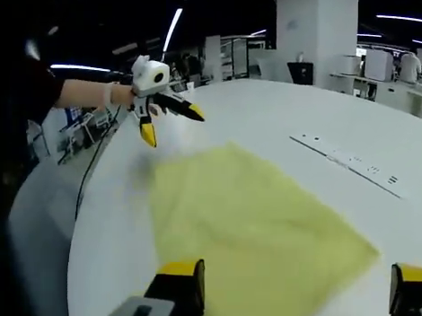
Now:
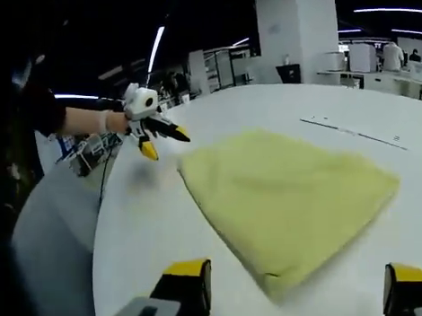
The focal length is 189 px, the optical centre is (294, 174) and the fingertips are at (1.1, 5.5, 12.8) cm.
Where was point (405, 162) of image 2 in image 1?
[394, 215]
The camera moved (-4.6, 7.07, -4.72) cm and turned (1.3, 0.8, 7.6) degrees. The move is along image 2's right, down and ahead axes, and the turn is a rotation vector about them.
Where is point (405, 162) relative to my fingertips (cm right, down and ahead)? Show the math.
In image 1: (394, 215)
Lens distortion: too large to triangulate
Estimated depth ≈ 28.4 cm
Right of the camera ≈ 18.9 cm
Down from the camera ≈ -2.1 cm
From the fingertips = (right, down, depth) - fingertips = (18.9, -2.1, 28.4) - (1.1, 5.5, 12.8) = (17.8, -7.6, 15.6) cm
Between the fingers? no
